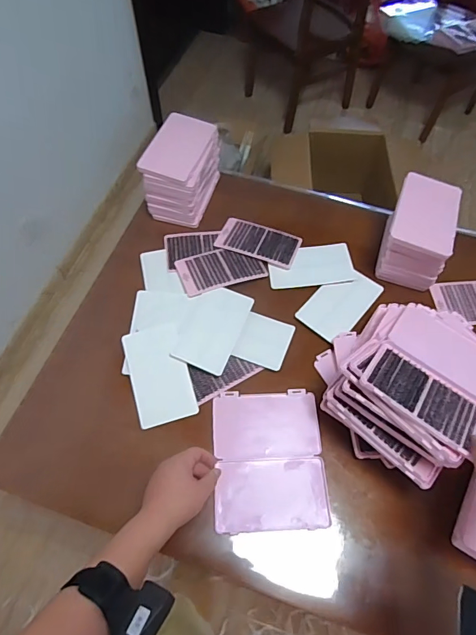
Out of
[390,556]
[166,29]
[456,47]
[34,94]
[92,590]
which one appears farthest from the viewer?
[166,29]

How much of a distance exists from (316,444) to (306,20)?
2598mm

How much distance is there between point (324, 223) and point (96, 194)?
1.37 metres

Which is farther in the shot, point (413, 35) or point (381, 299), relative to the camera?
point (413, 35)

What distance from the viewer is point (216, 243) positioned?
2.934ft

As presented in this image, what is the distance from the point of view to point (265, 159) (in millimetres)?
1872

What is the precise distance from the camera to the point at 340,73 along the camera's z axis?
2437mm

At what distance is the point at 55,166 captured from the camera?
1.79 metres

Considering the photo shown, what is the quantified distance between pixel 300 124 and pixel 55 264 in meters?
1.68

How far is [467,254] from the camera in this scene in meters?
0.99

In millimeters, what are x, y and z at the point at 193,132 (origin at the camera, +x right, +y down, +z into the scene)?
(-95, -395, 883)

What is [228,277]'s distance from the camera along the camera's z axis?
0.85 meters

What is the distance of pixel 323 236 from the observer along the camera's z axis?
1.01m

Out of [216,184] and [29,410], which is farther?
[216,184]

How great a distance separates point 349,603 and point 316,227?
29.87 inches

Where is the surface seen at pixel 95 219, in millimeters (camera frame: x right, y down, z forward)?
(-692, -478, 2012)

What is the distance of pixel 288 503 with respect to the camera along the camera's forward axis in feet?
2.18

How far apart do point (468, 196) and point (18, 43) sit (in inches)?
83.45

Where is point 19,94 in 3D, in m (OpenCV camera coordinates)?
(-0.827, -0.842, 1.563)

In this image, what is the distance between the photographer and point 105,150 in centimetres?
197.5

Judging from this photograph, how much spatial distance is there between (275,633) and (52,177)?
1.86m

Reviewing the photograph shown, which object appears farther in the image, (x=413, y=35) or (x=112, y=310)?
(x=413, y=35)

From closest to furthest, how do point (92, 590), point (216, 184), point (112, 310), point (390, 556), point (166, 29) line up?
point (92, 590) → point (390, 556) → point (112, 310) → point (216, 184) → point (166, 29)
